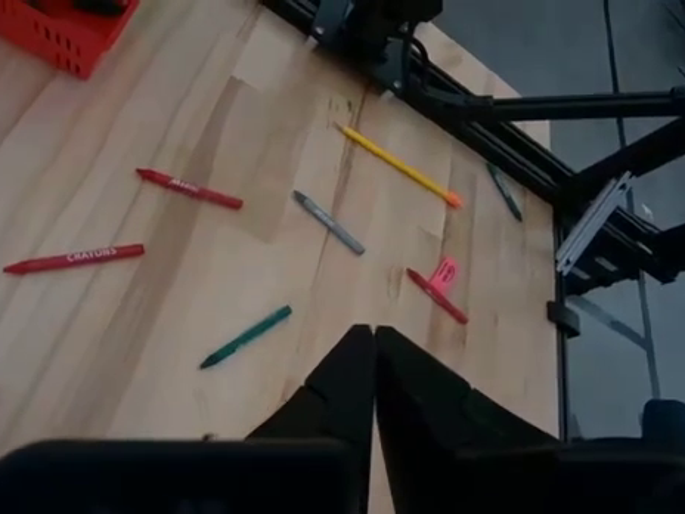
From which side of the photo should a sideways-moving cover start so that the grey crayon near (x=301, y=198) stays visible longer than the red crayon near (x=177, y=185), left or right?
left
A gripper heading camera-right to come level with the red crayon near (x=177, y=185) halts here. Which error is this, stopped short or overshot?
overshot
